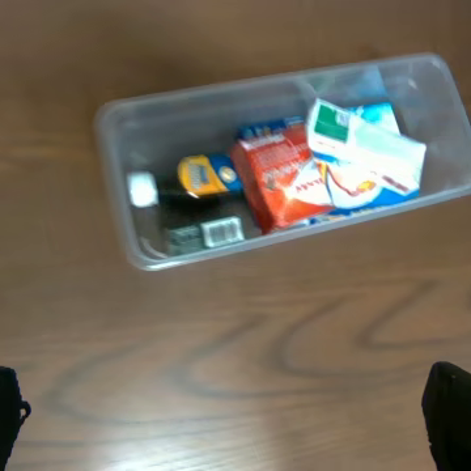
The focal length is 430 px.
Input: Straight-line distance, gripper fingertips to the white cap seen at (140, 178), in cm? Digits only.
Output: 31.7
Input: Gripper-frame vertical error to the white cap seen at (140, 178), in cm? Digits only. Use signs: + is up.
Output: -5.2
